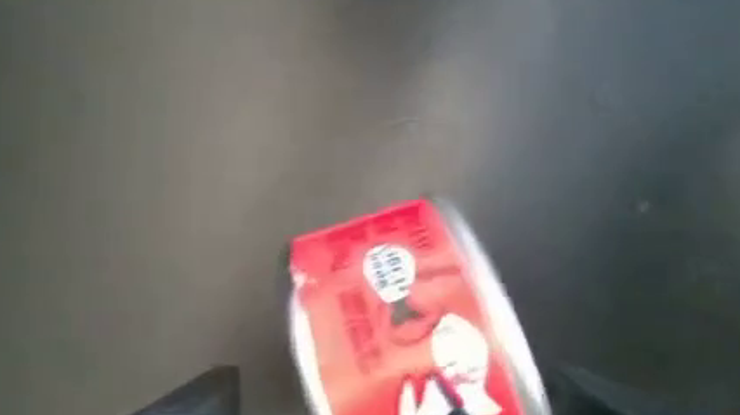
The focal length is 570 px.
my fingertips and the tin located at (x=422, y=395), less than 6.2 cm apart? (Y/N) Y
